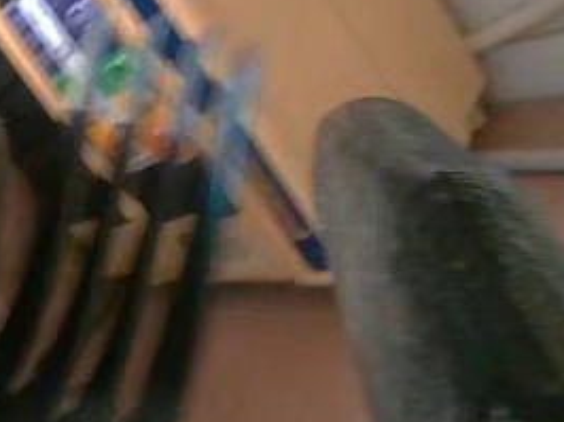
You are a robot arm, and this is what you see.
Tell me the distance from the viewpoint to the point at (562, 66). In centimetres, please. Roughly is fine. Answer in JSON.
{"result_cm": 45}
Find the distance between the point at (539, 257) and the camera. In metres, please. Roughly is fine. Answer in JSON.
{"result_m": 0.07}
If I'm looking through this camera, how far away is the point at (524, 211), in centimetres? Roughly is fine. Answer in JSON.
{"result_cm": 8}
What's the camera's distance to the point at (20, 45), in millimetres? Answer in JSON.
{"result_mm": 403}
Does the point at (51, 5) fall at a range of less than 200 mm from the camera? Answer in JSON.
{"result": false}
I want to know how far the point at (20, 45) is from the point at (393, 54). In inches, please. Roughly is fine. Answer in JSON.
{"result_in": 7}
